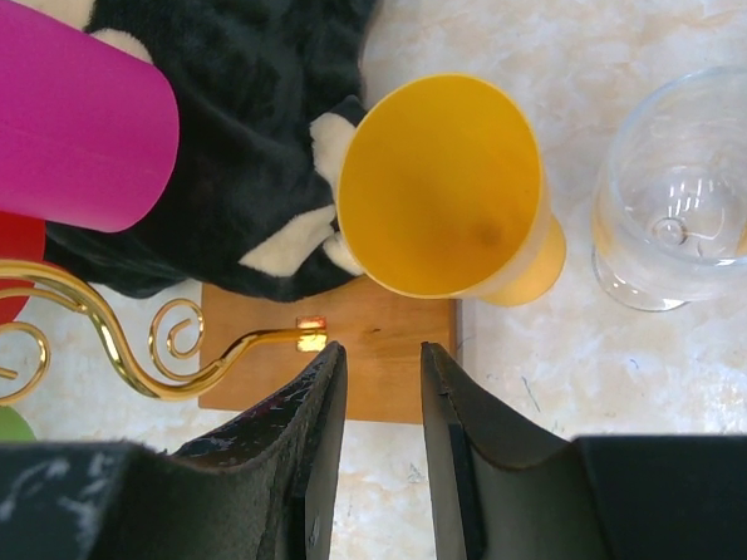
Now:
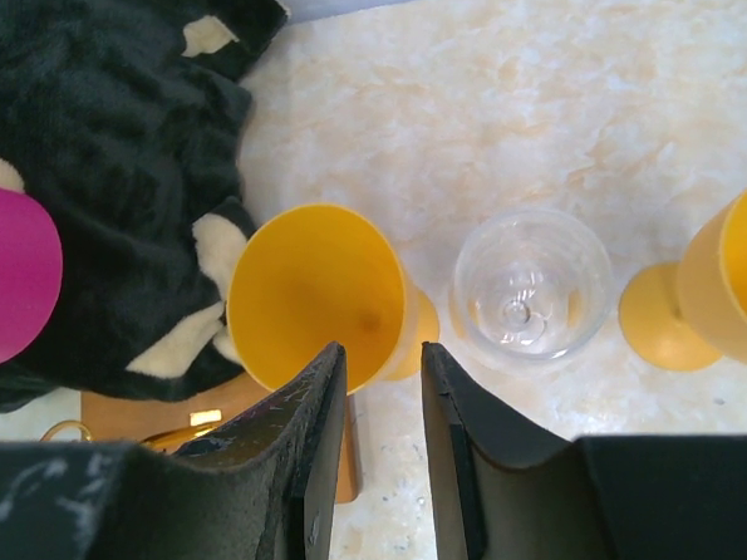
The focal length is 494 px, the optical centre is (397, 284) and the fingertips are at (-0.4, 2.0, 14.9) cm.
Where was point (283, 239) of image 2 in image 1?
[400, 119]
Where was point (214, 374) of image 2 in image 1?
[322, 279]
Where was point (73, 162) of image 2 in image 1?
[198, 45]
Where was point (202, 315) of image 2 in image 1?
[314, 216]
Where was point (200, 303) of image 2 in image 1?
[312, 203]
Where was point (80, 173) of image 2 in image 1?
[205, 57]
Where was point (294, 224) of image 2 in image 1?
[414, 100]
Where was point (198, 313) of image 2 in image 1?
[310, 213]
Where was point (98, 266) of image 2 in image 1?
[217, 154]
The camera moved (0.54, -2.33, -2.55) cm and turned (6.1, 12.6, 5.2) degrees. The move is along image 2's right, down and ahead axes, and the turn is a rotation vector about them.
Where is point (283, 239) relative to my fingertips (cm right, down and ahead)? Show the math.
In image 1: (400, 119)
Lens distortion: small
Without the rotation = (400, 119) rotated by (-6.1, -12.6, -5.2) degrees = (279, 178)
Disparity in y = 178 - 239 = -61 px
Pixels from centre = 178 - 284 = -106 px
Depth = (focal length · move down - pixels from centre · move ahead) / disparity = (494 · (-2.33) - (-106) · (-2.55)) / (-61) = (-1151.02 - 270.3) / (-61) = -1421.32 / (-61) = 23.3 cm
Right of the camera = (x - centre x) · depth / focal length = (283 - 397) · 23.3 / 494 = -5.4 cm
Down from the camera = (y - centre y) · depth / focal length = (239 - 284) · 23.3 / 494 = -2.1 cm
Offset = (right, down, depth) - fingertips = (-5.4, -2.1, 23.3) - (-0.4, 2.0, 14.9) = (-5.0, -4.1, 8.4) cm
Between the fingers? no
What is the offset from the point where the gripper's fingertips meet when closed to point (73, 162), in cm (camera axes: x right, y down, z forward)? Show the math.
In image 1: (198, 45)
Lens distortion: small
Without the rotation = (198, 45) rotated by (-6.1, -12.6, -5.2) degrees = (49, 107)
Disparity in y = 107 - 162 = -55 px
Pixels from centre = 107 - 284 = -177 px
Depth = (focal length · move down - pixels from centre · move ahead) / disparity = (494 · (-2.33) - (-177) · (-2.55)) / (-55) = (-1151.02 - 451.35) / (-55) = -1602.37 / (-55) = 29.1 cm
Right of the camera ≈ -19.4 cm
Down from the camera ≈ -7.3 cm
Offset = (right, down, depth) - fingertips = (-19.4, -7.3, 29.1) - (-0.4, 2.0, 14.9) = (-19.0, -9.3, 14.2) cm
Between the fingers? no
